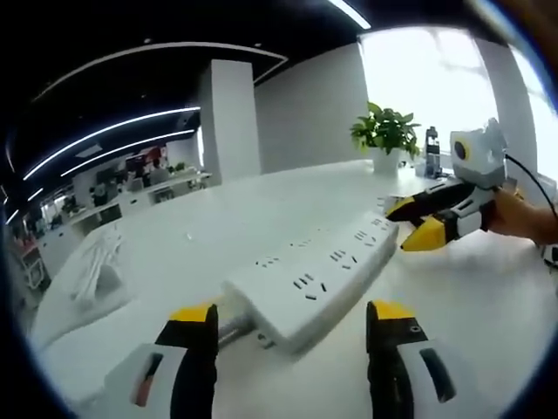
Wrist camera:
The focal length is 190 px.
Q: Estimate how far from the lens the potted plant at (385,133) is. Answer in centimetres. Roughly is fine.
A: roughly 70 centimetres
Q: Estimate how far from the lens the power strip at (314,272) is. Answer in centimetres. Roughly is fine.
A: roughly 14 centimetres
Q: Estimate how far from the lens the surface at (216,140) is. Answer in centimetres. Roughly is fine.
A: roughly 264 centimetres
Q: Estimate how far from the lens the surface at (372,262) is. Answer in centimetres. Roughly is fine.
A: roughly 16 centimetres
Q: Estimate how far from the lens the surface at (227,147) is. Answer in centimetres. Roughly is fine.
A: roughly 280 centimetres
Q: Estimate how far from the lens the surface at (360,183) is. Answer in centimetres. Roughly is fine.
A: roughly 58 centimetres
